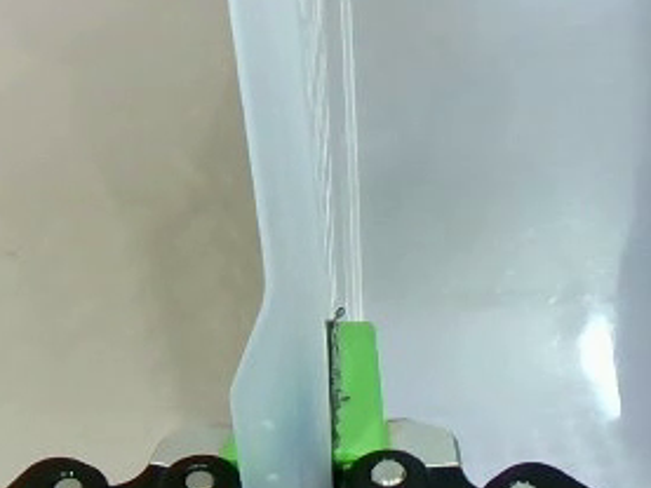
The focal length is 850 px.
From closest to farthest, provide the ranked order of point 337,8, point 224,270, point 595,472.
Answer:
point 337,8 < point 224,270 < point 595,472

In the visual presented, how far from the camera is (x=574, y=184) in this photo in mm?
179

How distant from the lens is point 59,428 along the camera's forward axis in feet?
0.712

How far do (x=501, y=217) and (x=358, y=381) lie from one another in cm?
6.9

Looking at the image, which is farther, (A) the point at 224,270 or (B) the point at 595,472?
(B) the point at 595,472

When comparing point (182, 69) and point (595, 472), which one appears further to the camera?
point (595, 472)

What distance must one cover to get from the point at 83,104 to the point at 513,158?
9.2 centimetres

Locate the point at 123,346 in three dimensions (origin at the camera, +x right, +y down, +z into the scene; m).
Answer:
(-0.049, 0.026, 0.204)

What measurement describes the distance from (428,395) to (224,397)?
0.165 ft

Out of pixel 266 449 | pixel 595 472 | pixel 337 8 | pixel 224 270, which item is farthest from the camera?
pixel 595 472

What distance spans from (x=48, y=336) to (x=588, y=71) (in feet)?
0.461

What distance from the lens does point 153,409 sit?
8.39 inches

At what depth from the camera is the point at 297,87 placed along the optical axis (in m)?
0.125

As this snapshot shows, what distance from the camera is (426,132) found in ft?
0.568

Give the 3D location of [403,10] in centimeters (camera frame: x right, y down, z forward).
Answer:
(1.5, -4.5, 16.1)

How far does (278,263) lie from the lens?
127 mm

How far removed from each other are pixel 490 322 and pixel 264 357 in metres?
0.089

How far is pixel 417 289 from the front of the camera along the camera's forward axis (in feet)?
0.635

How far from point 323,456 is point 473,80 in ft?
0.277

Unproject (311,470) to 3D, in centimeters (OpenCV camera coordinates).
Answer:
(-0.2, 3.3, 12.0)

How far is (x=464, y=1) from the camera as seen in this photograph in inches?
6.31

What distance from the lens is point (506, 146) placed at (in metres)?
0.174

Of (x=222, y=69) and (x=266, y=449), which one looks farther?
(x=222, y=69)
